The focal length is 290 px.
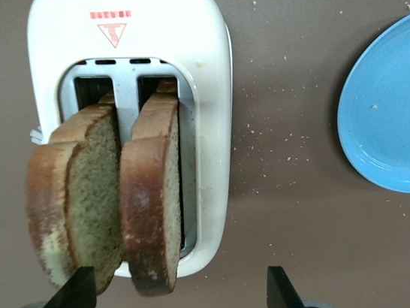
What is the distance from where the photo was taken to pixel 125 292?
0.44m

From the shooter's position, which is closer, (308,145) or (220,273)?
(308,145)

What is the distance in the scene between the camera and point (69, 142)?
0.488 ft

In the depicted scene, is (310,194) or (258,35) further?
(310,194)

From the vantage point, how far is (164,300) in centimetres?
44.3

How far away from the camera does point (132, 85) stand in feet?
0.60

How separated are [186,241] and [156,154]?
4.23 inches

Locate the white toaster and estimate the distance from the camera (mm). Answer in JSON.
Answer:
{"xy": [207, 92], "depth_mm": 178}

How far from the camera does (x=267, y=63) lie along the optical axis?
1.054 feet

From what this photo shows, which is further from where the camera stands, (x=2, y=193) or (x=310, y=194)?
(x=2, y=193)

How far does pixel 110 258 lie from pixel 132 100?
0.10 m

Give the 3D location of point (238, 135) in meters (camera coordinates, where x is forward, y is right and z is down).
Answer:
(0.350, 0.040, -0.023)

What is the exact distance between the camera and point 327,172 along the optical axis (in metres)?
0.36

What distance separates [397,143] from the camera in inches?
13.10

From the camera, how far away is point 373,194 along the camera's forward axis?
364 mm

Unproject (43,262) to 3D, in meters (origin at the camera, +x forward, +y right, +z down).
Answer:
(0.140, -0.080, 0.054)

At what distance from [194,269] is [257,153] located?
17.5 cm

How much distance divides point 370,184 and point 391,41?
6.49 inches
